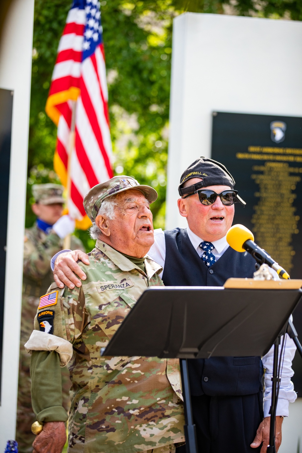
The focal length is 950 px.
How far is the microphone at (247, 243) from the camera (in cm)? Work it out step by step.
Edges: (229, 229), (289, 278)
Actual span across the line of sight ≈ 34.9 cm
Apparent span = √((289 − 229)² + (278 − 229)²) = 77 px
Depth = focal length × actual span / apparent span = 950 × 34.9 / 77 = 430.6 cm
